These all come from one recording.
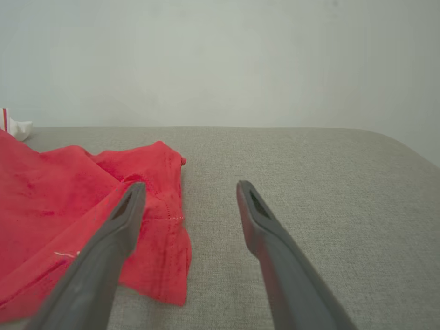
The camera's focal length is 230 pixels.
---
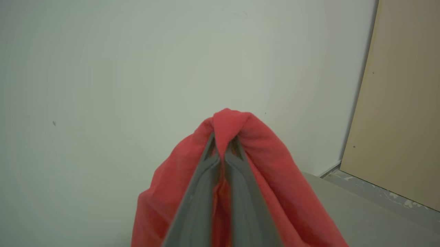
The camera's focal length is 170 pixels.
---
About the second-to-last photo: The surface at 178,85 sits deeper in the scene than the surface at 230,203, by 317 mm.
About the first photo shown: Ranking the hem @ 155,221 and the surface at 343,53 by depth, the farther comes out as the surface at 343,53.
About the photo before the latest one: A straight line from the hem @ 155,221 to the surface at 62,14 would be 561 mm long.
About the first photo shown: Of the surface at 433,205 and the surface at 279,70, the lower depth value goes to the surface at 433,205.
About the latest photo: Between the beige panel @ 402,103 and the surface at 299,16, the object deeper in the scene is the beige panel @ 402,103.
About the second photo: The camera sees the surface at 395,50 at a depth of 835 mm.
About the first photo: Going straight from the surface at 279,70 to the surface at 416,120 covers 367 mm.
